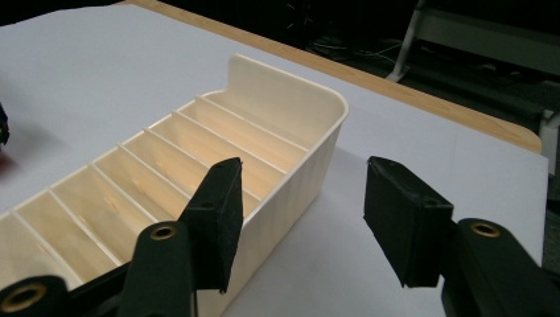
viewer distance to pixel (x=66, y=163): 0.28 m
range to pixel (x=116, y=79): 0.38 m
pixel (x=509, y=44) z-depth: 1.31 m
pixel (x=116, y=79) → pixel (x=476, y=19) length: 1.61 m
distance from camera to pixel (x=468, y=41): 1.40 m
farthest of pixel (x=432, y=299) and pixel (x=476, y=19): Pixel (x=476, y=19)
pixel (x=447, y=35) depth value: 1.43 m
